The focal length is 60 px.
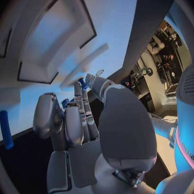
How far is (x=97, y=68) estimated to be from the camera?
13.8cm

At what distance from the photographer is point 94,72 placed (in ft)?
0.469

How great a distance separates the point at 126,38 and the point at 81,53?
0.290 ft

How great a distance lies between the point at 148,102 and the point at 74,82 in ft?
10.555

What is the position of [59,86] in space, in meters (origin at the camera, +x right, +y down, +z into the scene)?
(-0.073, -0.018, 0.110)

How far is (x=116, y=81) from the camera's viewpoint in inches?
16.95

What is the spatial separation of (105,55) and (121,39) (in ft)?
0.134

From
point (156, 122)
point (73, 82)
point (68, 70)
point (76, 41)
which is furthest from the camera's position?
point (156, 122)

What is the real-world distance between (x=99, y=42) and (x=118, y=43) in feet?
0.146

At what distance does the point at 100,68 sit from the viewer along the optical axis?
14.6cm

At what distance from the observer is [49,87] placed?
0.299 ft

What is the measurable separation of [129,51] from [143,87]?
4.532 feet

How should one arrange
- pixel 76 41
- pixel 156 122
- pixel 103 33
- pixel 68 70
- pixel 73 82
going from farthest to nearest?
pixel 156 122 → pixel 73 82 → pixel 68 70 → pixel 103 33 → pixel 76 41

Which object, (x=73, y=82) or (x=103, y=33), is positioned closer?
(x=103, y=33)

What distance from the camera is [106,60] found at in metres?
0.128

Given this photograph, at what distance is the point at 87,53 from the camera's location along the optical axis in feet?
0.285

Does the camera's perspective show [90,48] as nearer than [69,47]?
No

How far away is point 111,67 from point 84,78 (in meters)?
0.095

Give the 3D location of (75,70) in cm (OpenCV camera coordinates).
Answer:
(-3.6, -3.7, 10.3)

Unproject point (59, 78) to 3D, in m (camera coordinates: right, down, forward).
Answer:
(-0.062, -0.026, 0.094)

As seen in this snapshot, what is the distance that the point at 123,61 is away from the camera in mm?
193

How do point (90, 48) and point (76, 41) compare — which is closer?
point (76, 41)

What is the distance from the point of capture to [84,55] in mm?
86
